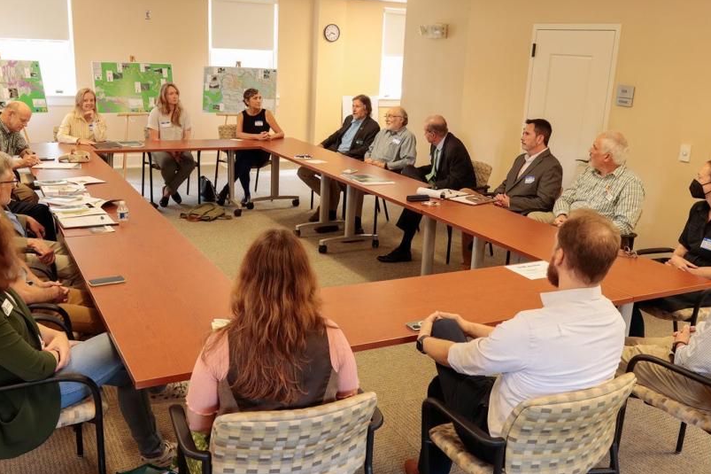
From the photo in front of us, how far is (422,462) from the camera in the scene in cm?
232

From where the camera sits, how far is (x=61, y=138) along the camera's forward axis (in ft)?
21.3

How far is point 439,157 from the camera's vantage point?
5.77m

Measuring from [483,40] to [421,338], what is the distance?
18.0ft

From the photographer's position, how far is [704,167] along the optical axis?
11.7 feet

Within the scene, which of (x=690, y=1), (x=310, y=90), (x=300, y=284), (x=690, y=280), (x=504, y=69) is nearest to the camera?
(x=300, y=284)

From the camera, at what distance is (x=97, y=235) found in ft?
11.6

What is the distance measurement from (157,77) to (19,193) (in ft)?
14.4

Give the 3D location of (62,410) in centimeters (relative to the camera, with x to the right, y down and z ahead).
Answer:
(-100, 59, 227)

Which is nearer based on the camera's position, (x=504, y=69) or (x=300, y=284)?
(x=300, y=284)

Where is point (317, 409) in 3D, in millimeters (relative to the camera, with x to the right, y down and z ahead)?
(-97, 438, 1701)

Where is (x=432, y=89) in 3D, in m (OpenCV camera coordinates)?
(0.96, -1.83, 8.38)

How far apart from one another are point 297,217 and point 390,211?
1.14 meters

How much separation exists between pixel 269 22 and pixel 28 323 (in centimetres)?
818

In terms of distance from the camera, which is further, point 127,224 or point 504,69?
point 504,69

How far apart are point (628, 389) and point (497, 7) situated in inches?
224

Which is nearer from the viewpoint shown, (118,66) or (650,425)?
(650,425)

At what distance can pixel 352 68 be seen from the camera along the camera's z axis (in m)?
10.3

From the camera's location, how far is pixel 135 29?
8809 millimetres

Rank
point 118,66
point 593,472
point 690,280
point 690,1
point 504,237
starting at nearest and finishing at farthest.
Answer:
point 593,472 → point 690,280 → point 504,237 → point 690,1 → point 118,66

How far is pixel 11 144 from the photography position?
17.7 ft

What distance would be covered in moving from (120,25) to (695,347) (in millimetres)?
8257

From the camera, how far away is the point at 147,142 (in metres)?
6.86
